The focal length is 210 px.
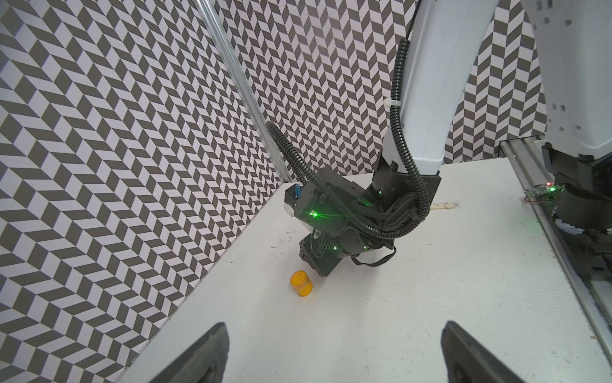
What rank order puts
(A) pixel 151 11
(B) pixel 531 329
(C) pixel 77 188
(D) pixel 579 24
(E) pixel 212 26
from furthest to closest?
(E) pixel 212 26, (A) pixel 151 11, (C) pixel 77 188, (B) pixel 531 329, (D) pixel 579 24

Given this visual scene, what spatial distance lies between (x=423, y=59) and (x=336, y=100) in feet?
1.574

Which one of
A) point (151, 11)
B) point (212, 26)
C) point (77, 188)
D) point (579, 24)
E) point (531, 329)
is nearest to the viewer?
point (579, 24)

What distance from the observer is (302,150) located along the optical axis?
2.563 feet

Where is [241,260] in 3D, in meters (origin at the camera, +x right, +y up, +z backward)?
(-0.214, -0.133, -0.551)

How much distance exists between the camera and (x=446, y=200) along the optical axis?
1.535ft

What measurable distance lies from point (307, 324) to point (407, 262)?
203mm

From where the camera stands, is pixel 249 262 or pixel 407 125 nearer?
pixel 407 125

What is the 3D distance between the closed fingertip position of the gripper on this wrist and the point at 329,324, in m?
0.286

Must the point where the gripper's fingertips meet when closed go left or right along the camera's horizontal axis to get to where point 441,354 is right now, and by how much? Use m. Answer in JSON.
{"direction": "right", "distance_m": 0.044}

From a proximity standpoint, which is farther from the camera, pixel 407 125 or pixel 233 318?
pixel 233 318

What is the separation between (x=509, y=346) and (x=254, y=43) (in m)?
0.822

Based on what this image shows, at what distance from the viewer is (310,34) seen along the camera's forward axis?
1.851ft

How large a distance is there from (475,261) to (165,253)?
62.7 cm

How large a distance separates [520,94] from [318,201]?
1.841 feet

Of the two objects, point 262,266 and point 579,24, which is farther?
point 262,266

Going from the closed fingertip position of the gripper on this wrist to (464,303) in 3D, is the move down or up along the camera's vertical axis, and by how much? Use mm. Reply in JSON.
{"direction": "down", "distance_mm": 79}

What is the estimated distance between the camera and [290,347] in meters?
0.341

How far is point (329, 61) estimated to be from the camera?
1.926ft

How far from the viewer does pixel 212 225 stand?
597mm

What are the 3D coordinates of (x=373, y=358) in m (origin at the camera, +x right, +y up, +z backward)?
(0.065, -0.194, -0.293)

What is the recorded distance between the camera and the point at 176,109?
0.524 metres

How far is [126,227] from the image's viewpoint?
43.2 centimetres

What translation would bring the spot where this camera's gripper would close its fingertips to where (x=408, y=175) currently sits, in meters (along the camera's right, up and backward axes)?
(0.092, 0.082, -0.142)

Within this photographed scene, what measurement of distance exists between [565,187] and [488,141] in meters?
0.298

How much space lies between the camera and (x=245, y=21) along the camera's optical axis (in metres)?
0.596

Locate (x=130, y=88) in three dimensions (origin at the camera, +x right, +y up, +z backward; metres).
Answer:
(-0.405, 0.230, -0.444)
